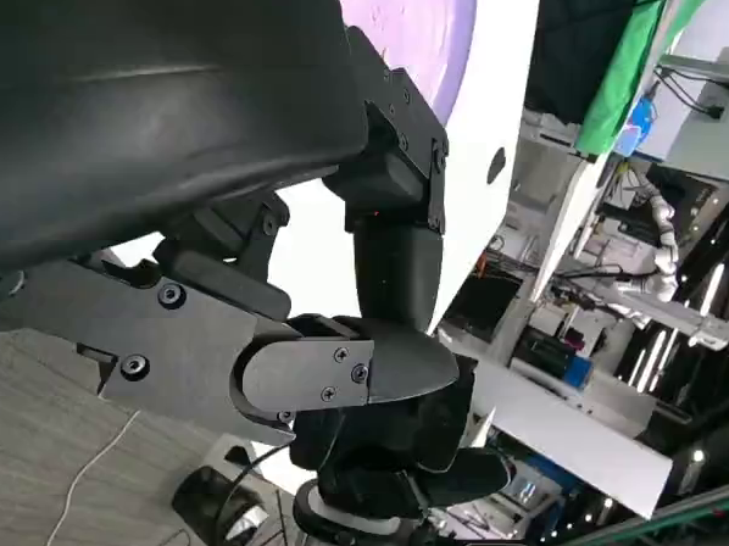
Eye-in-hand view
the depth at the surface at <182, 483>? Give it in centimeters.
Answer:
It's roughly 167 cm from the lens.
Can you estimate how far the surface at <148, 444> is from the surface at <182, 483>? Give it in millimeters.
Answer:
Just about 330 mm.
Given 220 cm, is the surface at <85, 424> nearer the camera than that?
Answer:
yes
